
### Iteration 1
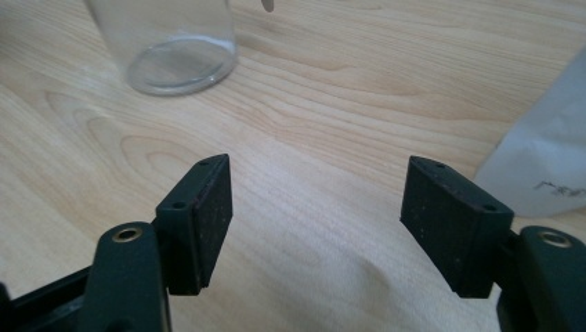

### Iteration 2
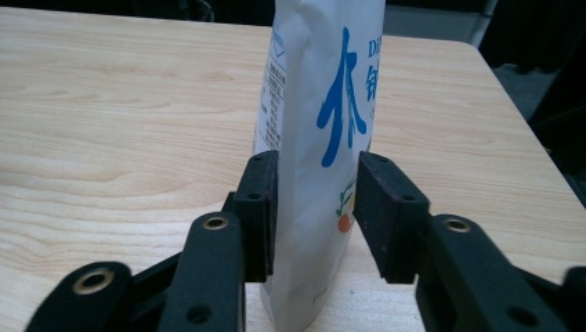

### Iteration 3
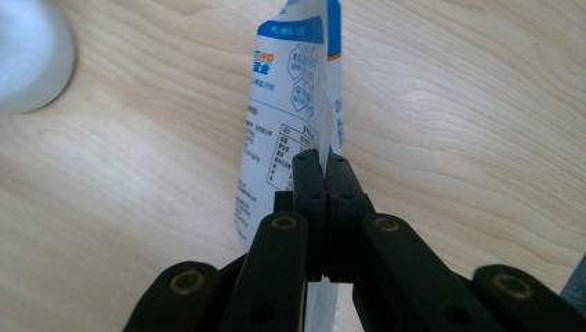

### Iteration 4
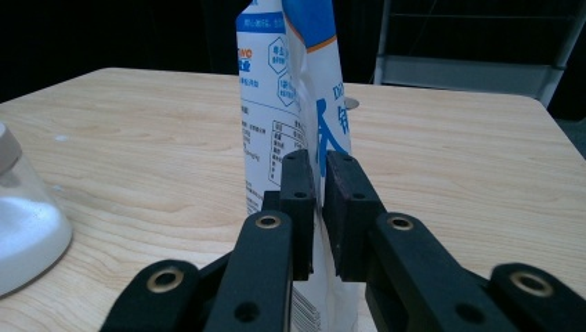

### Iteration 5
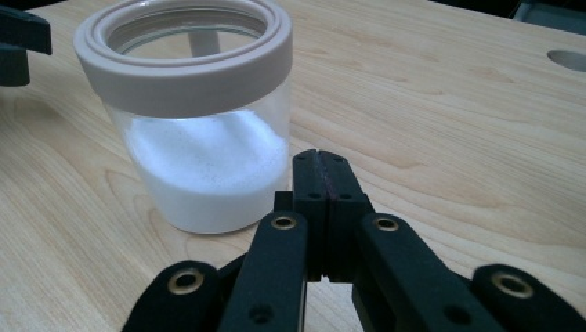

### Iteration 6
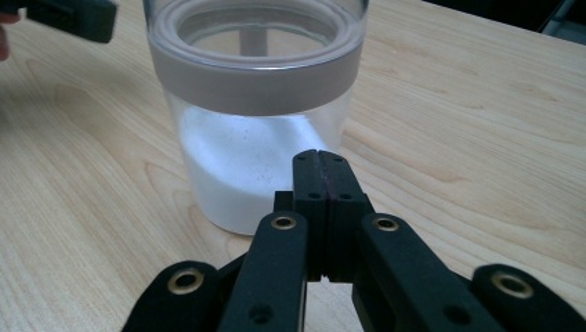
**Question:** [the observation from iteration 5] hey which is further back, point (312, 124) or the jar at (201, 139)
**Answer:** That would be point (312, 124).

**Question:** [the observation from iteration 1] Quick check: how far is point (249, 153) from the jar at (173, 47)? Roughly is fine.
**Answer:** My estimate is 7 centimetres.

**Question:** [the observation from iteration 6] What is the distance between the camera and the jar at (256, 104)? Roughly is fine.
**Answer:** That's 9 centimetres.

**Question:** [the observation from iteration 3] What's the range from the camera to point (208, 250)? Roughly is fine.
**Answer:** That's 21 centimetres.

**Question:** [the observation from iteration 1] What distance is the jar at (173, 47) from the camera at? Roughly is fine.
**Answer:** About 16 centimetres.

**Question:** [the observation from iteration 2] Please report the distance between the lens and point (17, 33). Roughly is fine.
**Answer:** Looks like 43 centimetres.

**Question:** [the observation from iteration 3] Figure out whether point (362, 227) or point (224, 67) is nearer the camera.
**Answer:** That would be point (362, 227).

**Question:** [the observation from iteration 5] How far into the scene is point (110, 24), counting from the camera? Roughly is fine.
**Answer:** Around 11 centimetres.

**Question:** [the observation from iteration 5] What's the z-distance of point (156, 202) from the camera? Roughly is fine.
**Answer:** I'd estimate 15 centimetres.

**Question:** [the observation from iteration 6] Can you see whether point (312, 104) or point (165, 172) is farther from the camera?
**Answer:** Point (165, 172) sits farther back.

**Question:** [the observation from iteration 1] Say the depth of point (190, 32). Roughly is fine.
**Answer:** Depth: 16 centimetres.

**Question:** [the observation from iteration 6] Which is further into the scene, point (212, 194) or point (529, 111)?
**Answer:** Point (529, 111), it's more distant.

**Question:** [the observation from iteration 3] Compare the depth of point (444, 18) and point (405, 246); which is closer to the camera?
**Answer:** point (405, 246)

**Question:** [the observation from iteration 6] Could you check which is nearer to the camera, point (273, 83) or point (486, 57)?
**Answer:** Point (273, 83) sits closer.

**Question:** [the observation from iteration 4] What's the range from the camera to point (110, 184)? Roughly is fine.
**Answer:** About 29 centimetres from the camera.

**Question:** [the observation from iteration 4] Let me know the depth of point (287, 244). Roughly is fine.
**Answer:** The camera is 6 centimetres from point (287, 244).

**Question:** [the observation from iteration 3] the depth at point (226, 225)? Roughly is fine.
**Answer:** Point (226, 225) sits about 21 centimetres away.

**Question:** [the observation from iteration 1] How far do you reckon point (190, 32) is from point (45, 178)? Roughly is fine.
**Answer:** Straight line: 10 centimetres.

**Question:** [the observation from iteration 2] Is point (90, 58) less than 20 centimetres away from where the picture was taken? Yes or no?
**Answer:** no

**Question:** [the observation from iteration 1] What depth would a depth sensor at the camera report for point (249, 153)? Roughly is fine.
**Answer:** Roughly 16 centimetres from the viewpoint.

